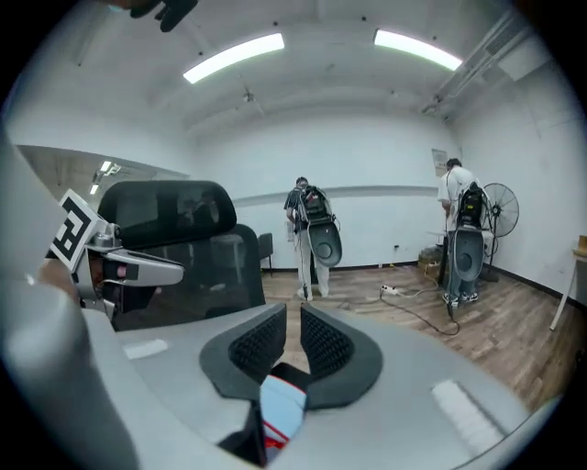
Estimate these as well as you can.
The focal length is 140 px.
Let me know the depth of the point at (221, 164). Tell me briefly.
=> Relative to the camera, the point at (221, 164) sits at a depth of 260.0 cm.
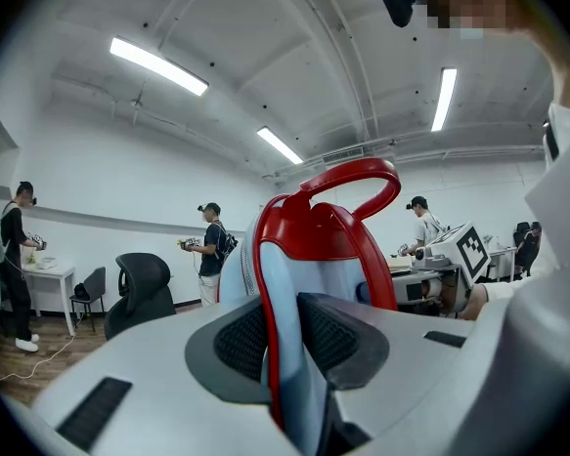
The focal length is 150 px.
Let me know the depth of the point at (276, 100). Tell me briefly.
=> Relative to the camera, the point at (276, 100) sits at a depth of 200.5 cm.
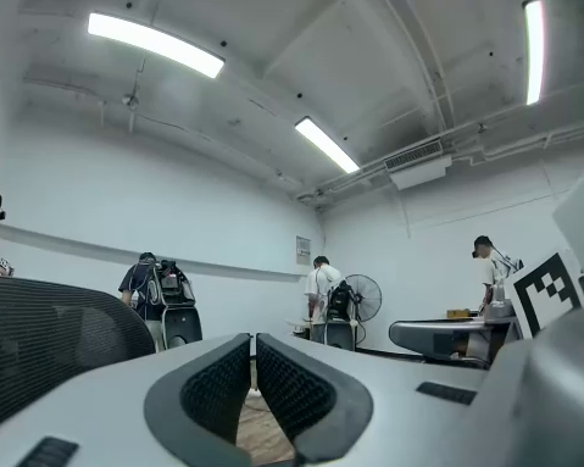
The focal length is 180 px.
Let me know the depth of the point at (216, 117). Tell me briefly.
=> Relative to the camera, the point at (216, 117) sits at a depth of 220.5 cm.
